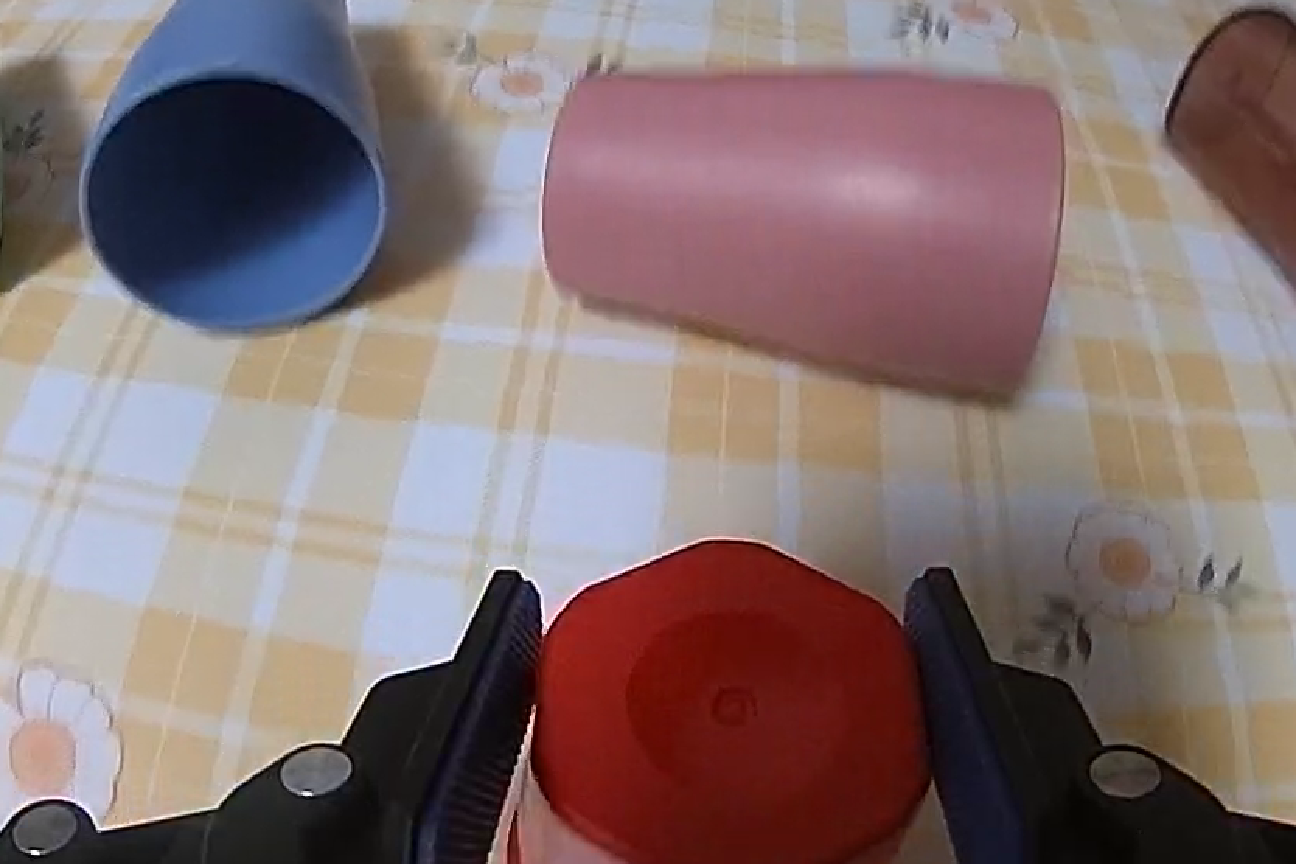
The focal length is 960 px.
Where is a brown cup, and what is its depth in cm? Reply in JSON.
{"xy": [1281, 128], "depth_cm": 25.2}
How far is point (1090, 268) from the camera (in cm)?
26.3
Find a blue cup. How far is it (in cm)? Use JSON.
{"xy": [227, 191], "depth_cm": 22.7}
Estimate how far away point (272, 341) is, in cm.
21.2
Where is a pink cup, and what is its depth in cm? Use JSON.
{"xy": [858, 219], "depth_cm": 18.4}
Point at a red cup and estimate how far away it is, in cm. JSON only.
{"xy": [728, 774], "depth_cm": 9.2}
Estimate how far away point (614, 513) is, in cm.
19.7
